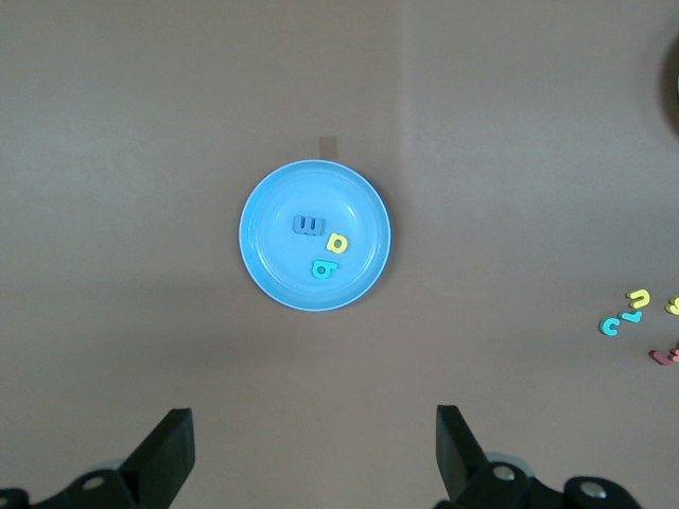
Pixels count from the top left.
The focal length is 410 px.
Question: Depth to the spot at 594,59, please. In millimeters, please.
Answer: 531 millimeters.

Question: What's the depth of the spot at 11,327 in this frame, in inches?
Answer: 22.7 inches.

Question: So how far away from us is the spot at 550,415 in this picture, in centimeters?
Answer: 58.6 centimeters.

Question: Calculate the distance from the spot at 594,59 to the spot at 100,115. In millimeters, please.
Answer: 654 millimeters.

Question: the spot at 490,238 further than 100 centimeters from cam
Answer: Nope.

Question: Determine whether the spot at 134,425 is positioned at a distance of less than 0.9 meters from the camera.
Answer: Yep.

